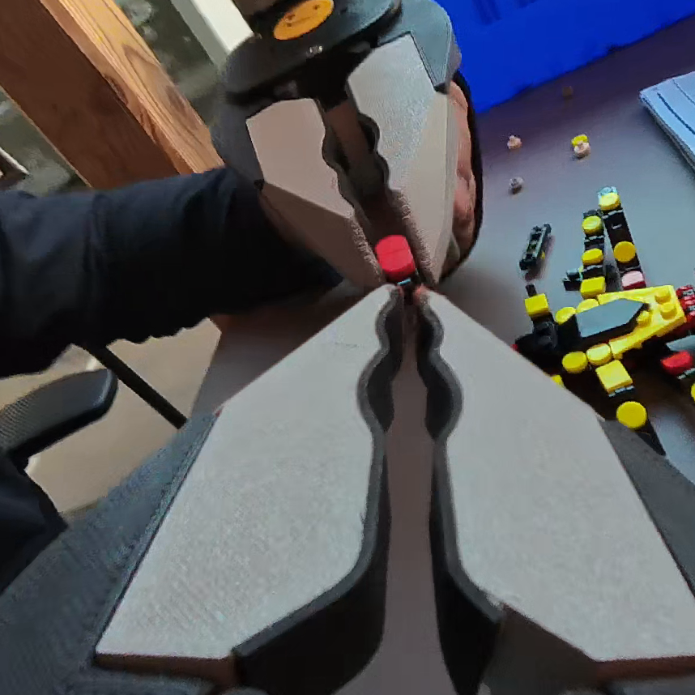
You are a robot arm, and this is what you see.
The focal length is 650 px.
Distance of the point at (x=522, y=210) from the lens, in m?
~0.329 meters.
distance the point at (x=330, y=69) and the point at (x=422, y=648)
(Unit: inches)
~7.7 inches.
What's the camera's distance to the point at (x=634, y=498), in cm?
~7.9 centimeters.
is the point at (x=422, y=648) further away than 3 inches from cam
Yes.
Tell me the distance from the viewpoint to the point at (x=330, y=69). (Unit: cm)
~23.5 centimeters.
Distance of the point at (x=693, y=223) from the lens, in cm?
~25.1 centimeters.
